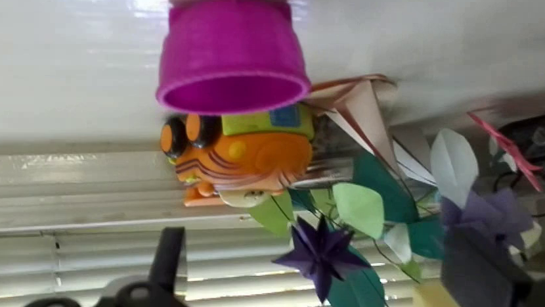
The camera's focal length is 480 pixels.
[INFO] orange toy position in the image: column 256, row 156
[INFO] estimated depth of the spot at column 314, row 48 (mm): 239
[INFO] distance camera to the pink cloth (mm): not found
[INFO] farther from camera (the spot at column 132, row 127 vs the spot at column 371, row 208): spot at column 132, row 127
